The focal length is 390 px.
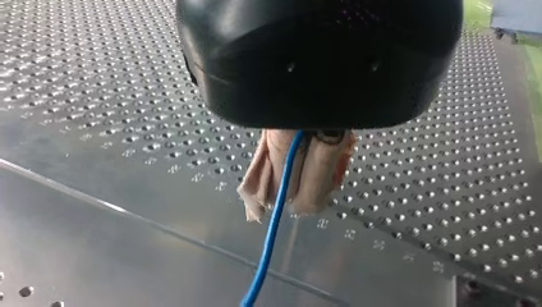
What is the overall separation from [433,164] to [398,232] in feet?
0.344

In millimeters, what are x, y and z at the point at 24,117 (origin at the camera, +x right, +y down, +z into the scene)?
(-209, -40, 324)

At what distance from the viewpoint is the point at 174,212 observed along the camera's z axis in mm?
264

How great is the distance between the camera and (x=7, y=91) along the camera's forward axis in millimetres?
350

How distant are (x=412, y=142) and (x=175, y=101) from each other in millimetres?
233

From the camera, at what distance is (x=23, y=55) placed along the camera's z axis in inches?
16.01

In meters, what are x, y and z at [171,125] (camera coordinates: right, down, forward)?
(-0.092, -0.035, 0.345)

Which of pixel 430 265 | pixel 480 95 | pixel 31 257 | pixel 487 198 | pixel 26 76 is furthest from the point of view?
pixel 480 95

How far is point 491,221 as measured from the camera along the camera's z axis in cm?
30.2

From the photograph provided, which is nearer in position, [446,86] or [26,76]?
[26,76]

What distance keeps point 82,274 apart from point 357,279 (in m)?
0.160

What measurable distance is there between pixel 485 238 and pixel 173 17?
1.592 feet

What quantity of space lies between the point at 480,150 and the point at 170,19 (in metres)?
0.432

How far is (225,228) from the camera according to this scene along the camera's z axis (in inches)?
10.19

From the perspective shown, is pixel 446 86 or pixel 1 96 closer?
pixel 1 96

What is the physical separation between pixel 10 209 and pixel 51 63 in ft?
0.705

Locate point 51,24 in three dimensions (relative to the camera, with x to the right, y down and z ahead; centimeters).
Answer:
(-27.5, -17.3, 47.8)

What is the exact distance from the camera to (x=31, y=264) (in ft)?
0.713

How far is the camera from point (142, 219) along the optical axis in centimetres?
25.6

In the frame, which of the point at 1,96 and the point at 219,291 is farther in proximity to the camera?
the point at 1,96

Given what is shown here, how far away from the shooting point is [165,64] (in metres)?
0.436

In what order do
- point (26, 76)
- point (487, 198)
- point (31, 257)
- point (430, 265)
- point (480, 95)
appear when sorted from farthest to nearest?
point (480, 95) > point (26, 76) > point (487, 198) > point (430, 265) > point (31, 257)

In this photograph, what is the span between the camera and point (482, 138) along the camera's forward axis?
0.403m
